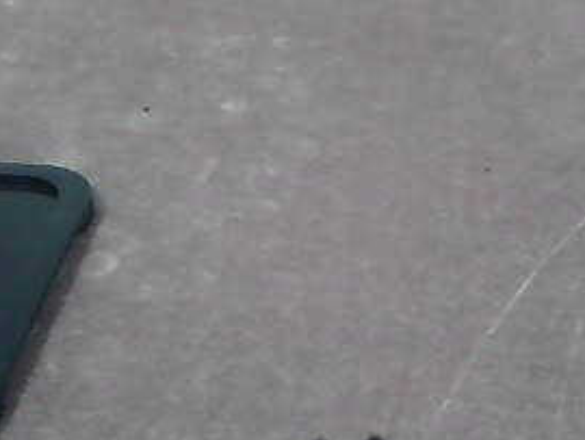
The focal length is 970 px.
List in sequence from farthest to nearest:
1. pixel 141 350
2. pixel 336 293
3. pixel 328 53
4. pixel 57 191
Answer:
pixel 328 53 > pixel 57 191 > pixel 336 293 > pixel 141 350

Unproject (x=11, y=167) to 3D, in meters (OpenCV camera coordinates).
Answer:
(-0.110, -0.020, 0.391)

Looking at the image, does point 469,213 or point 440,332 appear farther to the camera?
point 469,213

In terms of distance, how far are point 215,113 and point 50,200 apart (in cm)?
10.0

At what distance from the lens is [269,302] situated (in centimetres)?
33.4

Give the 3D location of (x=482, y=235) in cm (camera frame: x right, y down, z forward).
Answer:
(7.3, 0.6, 37.2)

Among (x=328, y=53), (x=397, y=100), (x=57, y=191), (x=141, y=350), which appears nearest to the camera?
(x=141, y=350)

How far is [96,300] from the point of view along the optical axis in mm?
332

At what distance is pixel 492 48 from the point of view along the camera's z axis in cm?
52.7

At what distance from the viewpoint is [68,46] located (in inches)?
19.85

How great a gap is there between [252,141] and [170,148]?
1.40 inches

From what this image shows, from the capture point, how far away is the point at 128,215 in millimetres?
375

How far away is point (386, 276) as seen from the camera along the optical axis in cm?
34.8

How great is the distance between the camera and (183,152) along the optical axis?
0.418 meters

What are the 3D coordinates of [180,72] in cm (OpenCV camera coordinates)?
(-5.5, -7.3, 48.5)

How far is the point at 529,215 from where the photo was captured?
386 millimetres

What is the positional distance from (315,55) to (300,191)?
5.40 inches

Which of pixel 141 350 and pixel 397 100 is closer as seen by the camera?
pixel 141 350

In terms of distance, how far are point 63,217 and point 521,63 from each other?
0.266m

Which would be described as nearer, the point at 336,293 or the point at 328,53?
the point at 336,293

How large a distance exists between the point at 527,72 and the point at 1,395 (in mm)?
326

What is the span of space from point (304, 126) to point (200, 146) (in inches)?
1.98

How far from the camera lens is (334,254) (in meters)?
0.359
